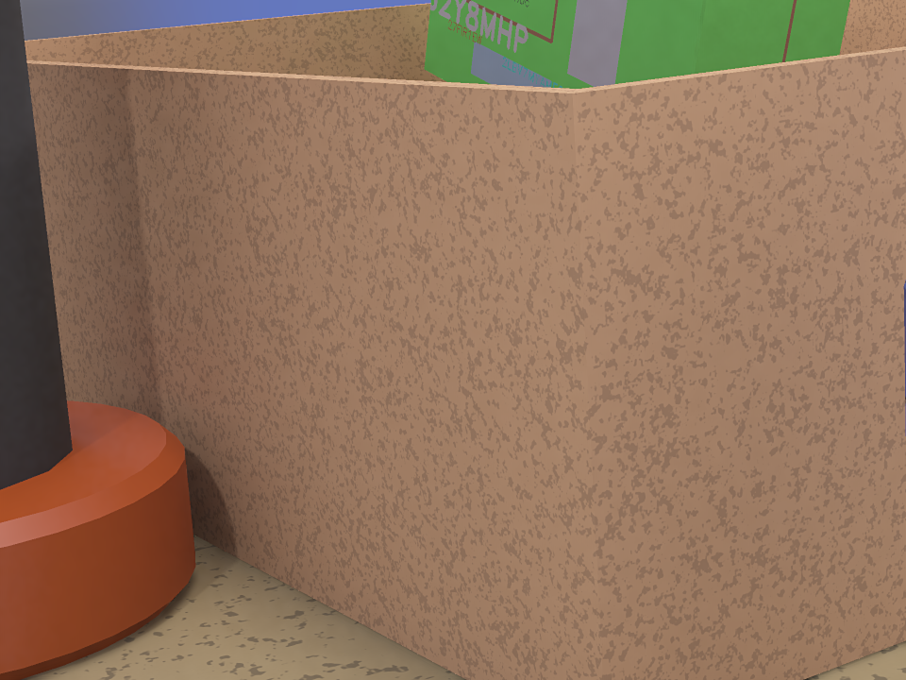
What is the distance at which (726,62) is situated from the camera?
0.599 metres

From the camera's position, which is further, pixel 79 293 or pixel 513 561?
pixel 79 293

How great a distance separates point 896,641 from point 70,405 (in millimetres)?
221

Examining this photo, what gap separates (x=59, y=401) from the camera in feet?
1.383

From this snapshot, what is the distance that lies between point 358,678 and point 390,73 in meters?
0.410

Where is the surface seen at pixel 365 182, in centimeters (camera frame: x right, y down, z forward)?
(-1.8, -3.2, 36.5)

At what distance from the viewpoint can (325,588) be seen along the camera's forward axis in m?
0.413

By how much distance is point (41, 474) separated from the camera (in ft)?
1.347

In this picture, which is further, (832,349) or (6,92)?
(6,92)

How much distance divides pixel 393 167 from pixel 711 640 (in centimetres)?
11.0

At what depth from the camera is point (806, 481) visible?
0.348 meters

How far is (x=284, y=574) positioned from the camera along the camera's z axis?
1.408 feet

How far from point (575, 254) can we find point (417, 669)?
0.109 metres

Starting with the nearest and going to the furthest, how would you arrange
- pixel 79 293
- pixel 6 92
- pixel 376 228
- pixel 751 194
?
pixel 751 194 < pixel 376 228 < pixel 6 92 < pixel 79 293

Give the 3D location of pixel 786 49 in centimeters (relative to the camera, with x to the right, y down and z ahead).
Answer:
(11.3, -9.8, 61.3)

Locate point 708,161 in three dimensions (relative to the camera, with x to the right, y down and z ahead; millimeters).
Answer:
(46, -32, 322)

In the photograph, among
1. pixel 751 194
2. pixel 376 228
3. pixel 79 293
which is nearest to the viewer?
pixel 751 194

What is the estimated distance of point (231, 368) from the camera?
17.06 inches

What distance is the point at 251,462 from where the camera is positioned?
43.3 centimetres

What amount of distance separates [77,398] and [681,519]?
24.4 cm

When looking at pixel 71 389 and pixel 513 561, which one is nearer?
pixel 513 561

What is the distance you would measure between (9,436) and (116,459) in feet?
0.089

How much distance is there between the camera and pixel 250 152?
40.5 centimetres
